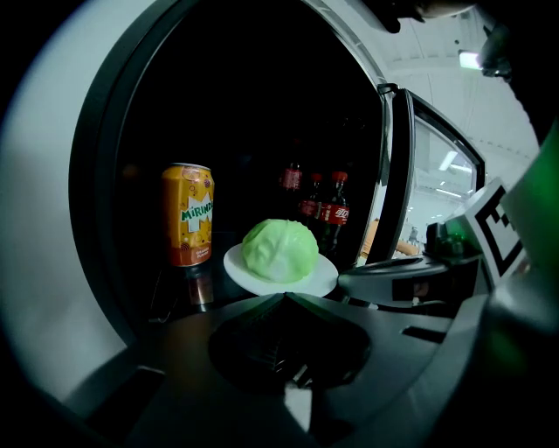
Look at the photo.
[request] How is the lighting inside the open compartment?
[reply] The inside of the compartment is very dark, with its back lost in black shadow.
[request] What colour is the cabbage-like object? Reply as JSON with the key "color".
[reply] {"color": "light green"}
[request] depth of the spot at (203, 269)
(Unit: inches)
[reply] Around 5.4 in.
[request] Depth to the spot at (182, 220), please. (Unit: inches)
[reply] Around 4.3 in.
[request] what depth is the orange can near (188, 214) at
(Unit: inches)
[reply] Around 4.4 in.
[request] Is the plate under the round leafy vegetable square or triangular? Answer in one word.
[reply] Round
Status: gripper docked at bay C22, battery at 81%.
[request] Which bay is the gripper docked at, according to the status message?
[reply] The gripper is docked at bay C22.
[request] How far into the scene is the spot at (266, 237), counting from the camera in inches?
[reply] Around 5.6 in.
